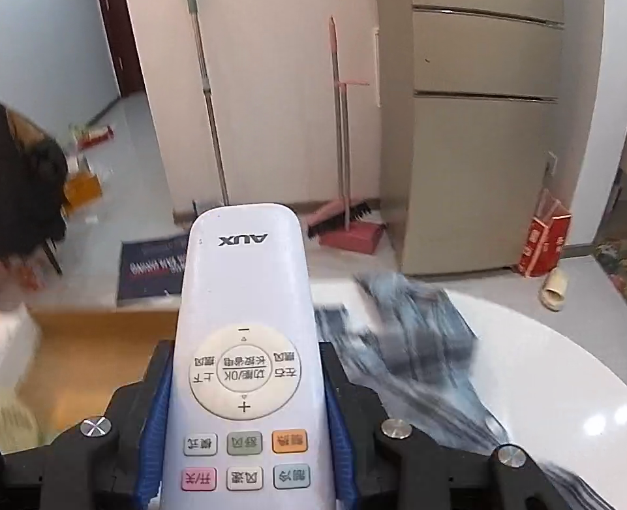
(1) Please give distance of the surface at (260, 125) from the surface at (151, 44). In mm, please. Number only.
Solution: 552
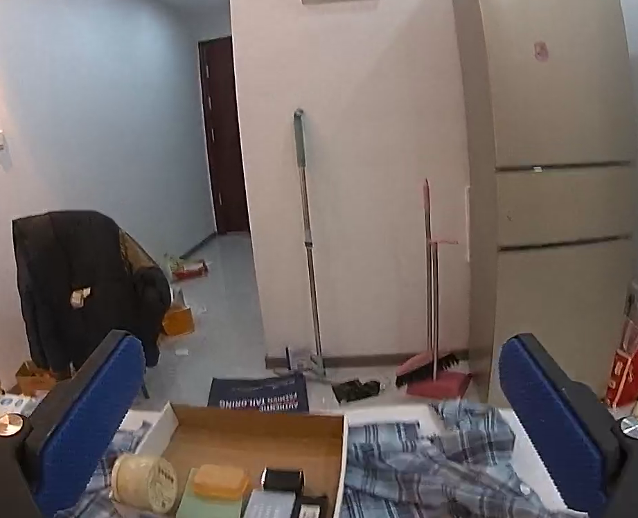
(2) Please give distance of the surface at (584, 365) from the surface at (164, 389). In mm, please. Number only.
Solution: 1796
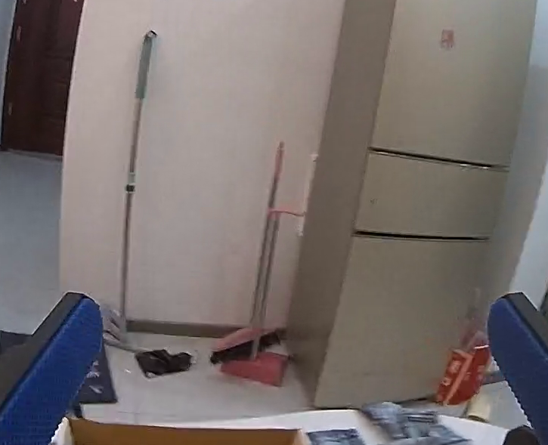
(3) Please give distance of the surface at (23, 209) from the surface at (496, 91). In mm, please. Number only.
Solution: 2769
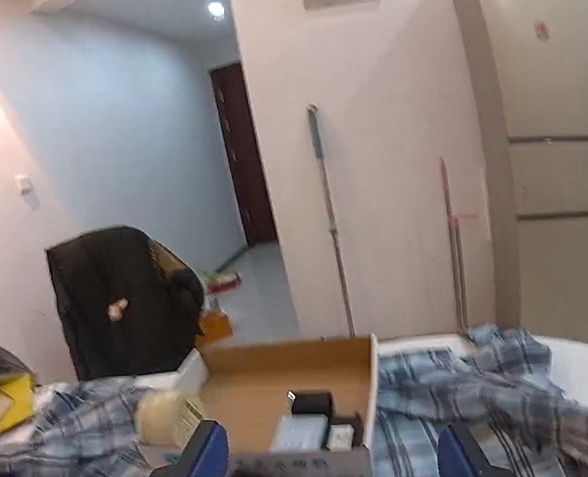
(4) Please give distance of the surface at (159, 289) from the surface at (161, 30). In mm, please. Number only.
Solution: 2943
